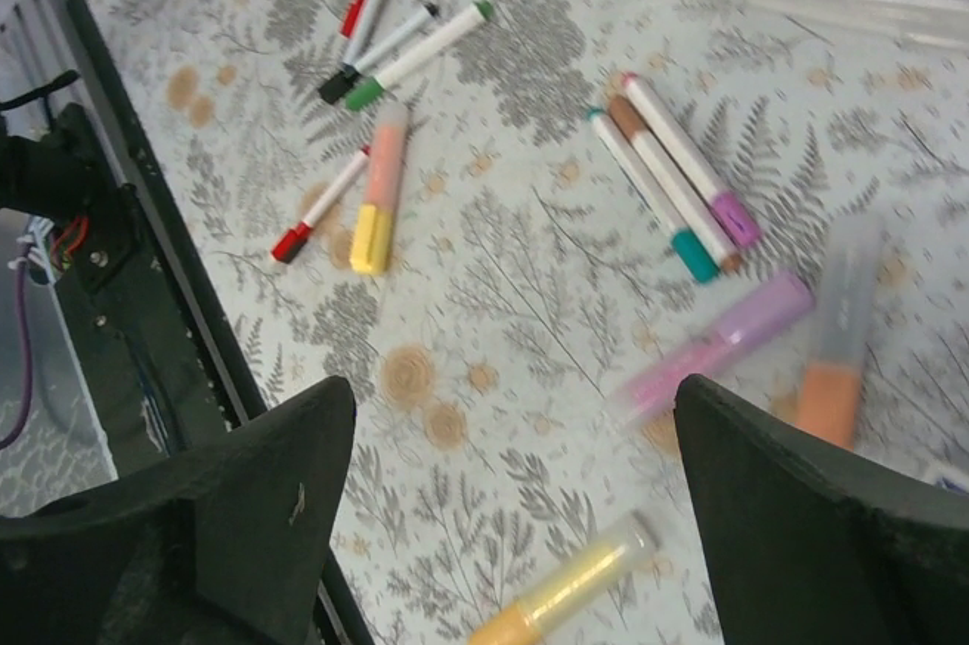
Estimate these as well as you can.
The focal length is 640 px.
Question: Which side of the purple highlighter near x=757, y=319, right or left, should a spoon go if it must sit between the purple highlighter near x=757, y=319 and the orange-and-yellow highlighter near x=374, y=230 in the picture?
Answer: left

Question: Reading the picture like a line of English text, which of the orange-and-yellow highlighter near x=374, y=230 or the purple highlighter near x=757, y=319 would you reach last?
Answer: the purple highlighter

